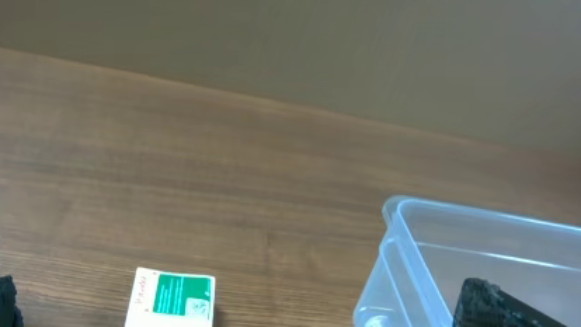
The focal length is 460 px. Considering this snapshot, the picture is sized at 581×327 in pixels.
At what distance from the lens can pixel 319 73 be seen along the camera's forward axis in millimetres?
603

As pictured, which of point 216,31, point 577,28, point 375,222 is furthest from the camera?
point 577,28

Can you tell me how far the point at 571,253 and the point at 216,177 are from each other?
287 mm

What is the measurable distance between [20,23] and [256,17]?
0.29 metres

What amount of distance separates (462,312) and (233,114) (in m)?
0.48

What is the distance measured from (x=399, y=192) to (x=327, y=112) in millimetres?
175

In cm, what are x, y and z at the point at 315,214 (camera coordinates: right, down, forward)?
(2.2, 4.7, 43.4)

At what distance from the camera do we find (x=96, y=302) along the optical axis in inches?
11.09

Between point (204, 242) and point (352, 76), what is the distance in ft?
1.12

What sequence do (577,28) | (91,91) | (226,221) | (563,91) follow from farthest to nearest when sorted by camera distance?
(563,91) > (577,28) > (91,91) > (226,221)

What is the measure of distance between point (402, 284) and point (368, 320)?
64 millimetres

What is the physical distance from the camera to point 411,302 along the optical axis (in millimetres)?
259

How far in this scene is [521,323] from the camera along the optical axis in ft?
0.26

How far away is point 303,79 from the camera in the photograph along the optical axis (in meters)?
0.60

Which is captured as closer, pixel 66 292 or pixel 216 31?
pixel 66 292

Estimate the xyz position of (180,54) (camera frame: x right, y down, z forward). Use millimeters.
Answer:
(-140, -139, 561)

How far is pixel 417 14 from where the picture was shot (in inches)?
22.56

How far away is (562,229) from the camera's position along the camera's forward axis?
1.073ft

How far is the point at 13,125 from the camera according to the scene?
406 mm

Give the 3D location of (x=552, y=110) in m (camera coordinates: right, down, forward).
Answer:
(0.368, -0.077, 0.683)

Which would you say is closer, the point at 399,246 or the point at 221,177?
the point at 399,246

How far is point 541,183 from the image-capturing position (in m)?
0.65
